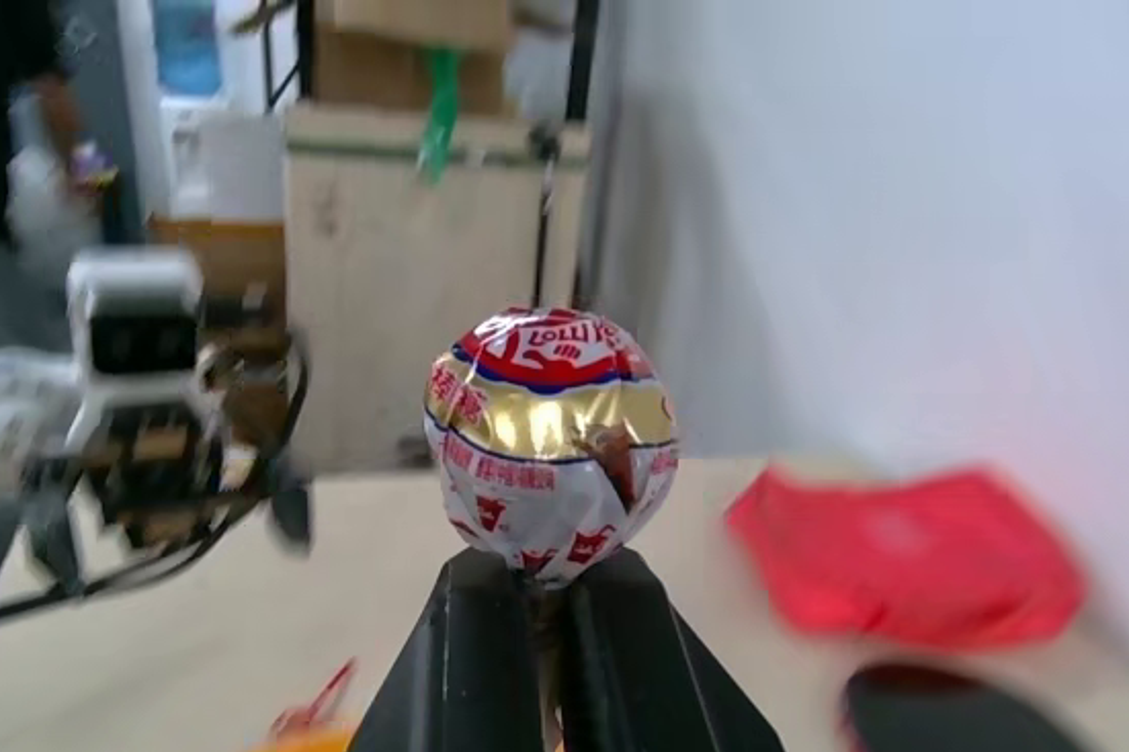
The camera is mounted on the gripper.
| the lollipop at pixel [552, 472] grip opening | 0.025 metres |
